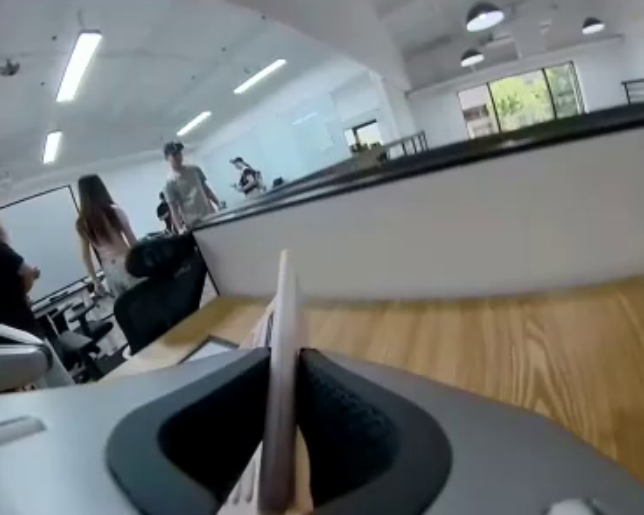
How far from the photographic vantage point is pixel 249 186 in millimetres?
4299

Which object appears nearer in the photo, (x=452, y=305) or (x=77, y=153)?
(x=452, y=305)

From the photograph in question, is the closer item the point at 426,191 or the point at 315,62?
the point at 426,191

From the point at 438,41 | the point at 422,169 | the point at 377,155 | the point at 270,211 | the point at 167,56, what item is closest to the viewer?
the point at 422,169

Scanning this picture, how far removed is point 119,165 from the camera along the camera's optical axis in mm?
4812

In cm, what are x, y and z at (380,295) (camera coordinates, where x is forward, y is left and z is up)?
(58.0, -12.8, -8.3)

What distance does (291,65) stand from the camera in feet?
15.288

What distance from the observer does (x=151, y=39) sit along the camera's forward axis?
257.4 cm

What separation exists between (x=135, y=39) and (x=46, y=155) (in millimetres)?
2456

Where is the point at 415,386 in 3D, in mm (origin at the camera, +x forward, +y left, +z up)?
(85, -32, -43)

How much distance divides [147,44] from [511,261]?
479.8cm

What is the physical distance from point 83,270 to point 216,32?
12.958 ft

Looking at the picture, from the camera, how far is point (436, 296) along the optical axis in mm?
519

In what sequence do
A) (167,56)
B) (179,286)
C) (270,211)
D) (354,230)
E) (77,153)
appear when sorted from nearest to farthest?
(354,230), (270,211), (179,286), (167,56), (77,153)

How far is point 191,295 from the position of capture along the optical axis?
1021 millimetres

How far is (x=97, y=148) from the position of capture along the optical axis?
432.7cm

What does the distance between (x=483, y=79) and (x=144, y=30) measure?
680.4 cm

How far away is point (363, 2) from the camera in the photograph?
318.3cm

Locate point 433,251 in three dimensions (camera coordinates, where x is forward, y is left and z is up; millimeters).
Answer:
(487, -209, 9)

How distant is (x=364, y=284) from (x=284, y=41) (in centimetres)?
547.2

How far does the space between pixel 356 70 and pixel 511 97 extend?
151.50 inches

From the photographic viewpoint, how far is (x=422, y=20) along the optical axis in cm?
409.2

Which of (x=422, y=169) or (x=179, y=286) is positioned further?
(x=179, y=286)
